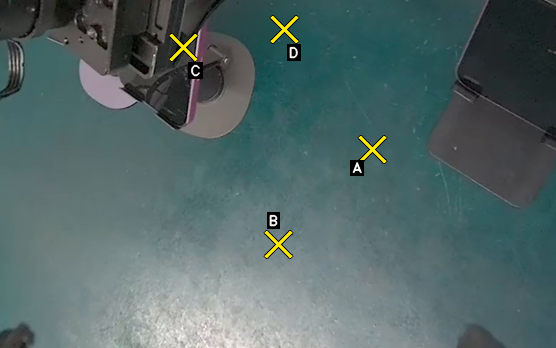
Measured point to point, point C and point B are 17.5 centimeters apart.
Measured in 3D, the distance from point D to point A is 11.2 centimeters.
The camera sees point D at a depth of 38.0 centimeters.
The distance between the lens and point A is 35.8 centimeters.
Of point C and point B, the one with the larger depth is point B.
